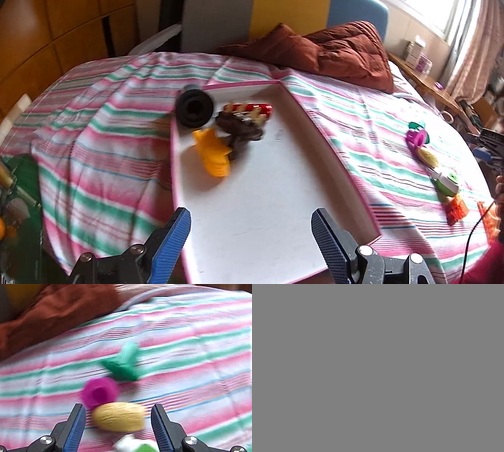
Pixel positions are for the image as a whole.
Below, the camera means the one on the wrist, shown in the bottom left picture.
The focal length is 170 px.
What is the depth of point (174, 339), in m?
0.326
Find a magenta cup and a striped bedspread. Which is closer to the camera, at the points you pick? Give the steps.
Magenta cup: pixel (99, 392), depth ≈ 24.8 cm
Striped bedspread: pixel (191, 346), depth ≈ 30.5 cm
Compare the depths: 24.8 < 30.5
Closer: magenta cup
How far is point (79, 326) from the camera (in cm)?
41.9
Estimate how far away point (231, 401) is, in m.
0.217
